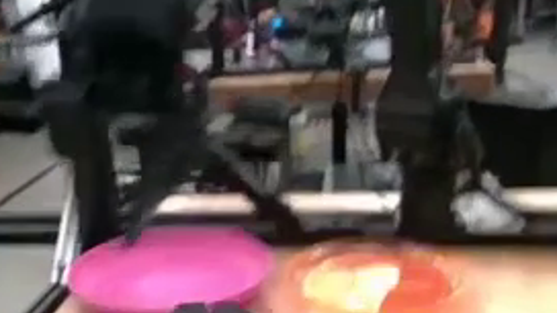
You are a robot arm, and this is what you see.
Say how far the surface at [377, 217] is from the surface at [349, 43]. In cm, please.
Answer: The Euclidean distance from the surface at [377, 217] to the surface at [349, 43] measures 143.3 centimetres.
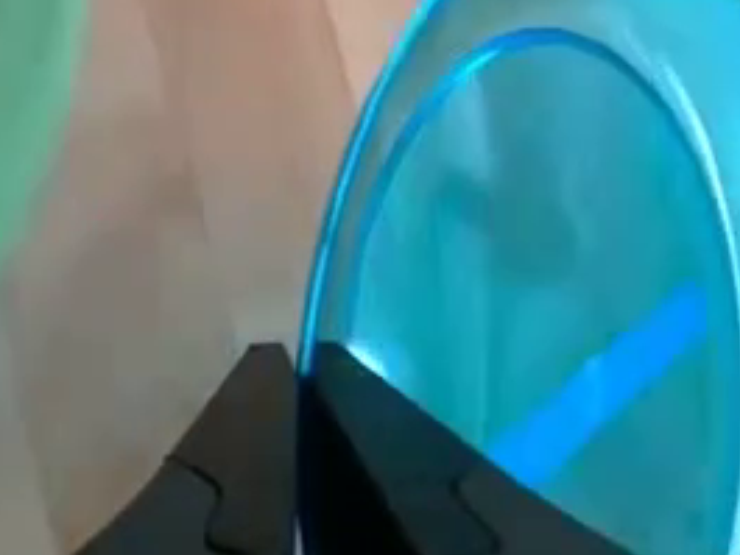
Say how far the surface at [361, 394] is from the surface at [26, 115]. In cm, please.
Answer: The Euclidean distance from the surface at [361, 394] to the surface at [26, 115] measures 7.8 centimetres.
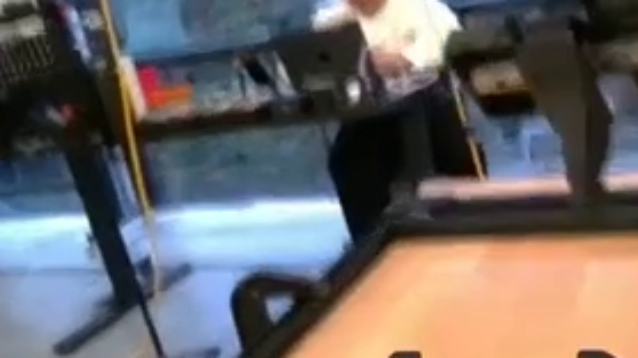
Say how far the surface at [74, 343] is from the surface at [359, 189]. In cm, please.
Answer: The Euclidean distance from the surface at [74, 343] to the surface at [359, 189] measures 127.9 centimetres.
